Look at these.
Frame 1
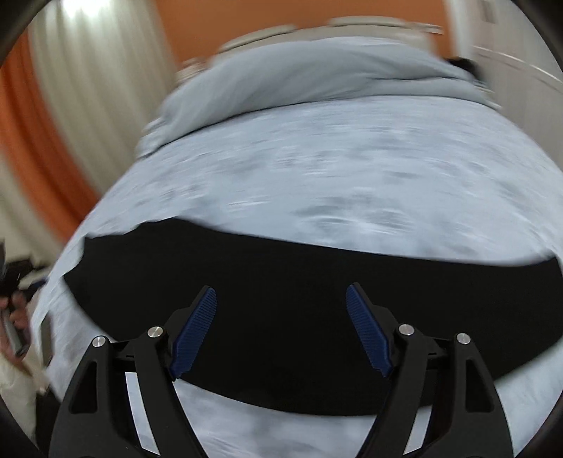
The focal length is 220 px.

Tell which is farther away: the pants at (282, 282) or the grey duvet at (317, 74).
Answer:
grey duvet
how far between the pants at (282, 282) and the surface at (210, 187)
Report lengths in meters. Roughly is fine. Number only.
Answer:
0.28
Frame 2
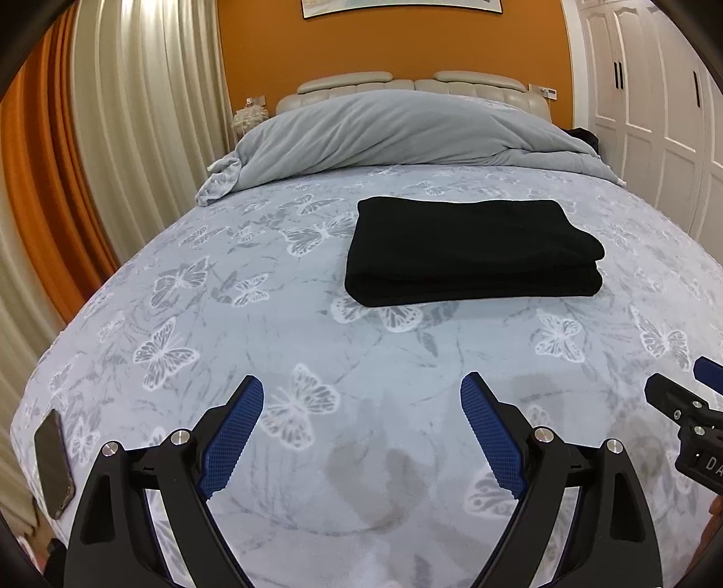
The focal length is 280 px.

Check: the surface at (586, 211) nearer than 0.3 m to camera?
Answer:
no
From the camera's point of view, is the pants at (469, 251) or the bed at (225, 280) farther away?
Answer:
bed
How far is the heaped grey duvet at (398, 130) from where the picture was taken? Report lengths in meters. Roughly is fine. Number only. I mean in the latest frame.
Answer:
0.74
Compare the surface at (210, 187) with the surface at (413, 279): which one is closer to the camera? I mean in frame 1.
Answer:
surface at (413, 279)
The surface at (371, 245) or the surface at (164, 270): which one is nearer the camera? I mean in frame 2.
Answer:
surface at (371, 245)
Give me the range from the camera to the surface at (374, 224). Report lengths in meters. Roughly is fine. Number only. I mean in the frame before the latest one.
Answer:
0.25
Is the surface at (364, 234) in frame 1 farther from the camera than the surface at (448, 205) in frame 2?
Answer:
no
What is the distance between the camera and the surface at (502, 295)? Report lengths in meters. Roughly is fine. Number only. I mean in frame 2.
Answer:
0.27
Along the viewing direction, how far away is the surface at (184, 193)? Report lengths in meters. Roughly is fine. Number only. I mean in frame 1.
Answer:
0.44
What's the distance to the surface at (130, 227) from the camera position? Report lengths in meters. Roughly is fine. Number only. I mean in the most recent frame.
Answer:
1.03
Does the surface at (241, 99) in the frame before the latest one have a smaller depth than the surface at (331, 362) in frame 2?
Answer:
no
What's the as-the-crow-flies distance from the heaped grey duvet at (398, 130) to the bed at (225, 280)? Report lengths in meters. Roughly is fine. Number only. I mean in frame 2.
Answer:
0.69
